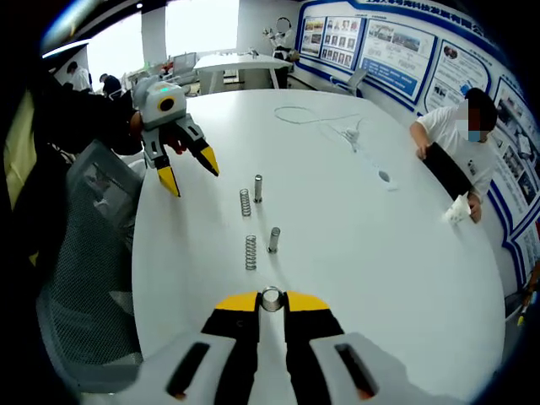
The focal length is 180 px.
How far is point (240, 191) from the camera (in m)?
0.325
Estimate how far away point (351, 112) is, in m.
0.677
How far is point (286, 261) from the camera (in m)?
0.261
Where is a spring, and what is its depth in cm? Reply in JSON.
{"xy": [250, 240], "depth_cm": 27.2}
